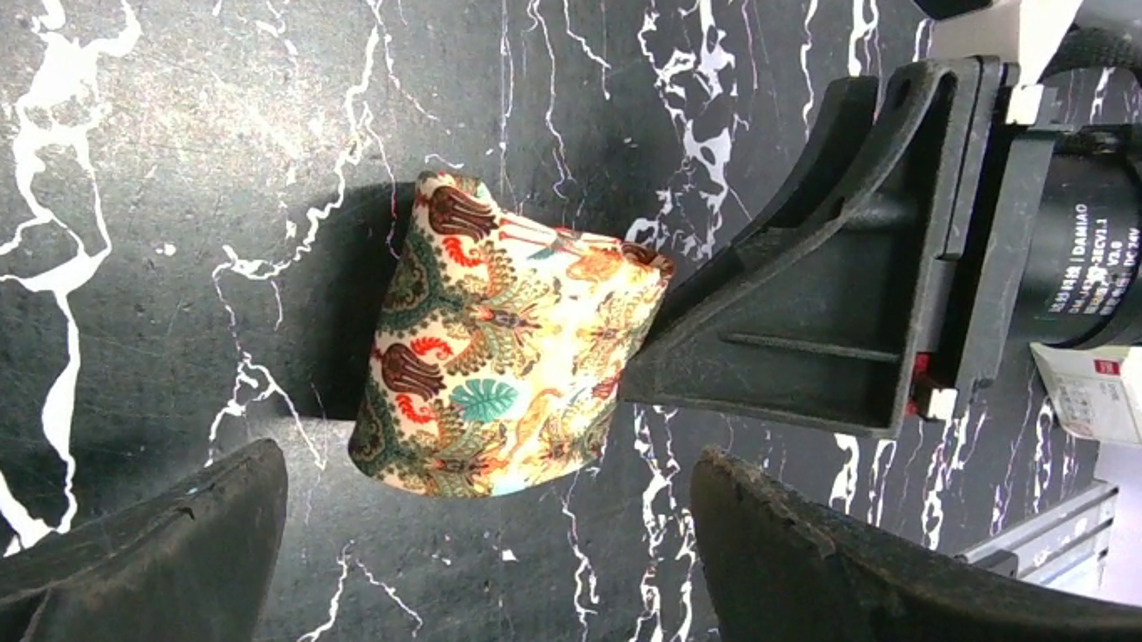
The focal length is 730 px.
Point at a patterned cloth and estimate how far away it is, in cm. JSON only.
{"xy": [523, 300], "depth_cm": 17.2}
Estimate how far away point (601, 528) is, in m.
0.285
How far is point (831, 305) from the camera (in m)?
0.205
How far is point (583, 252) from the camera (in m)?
0.172
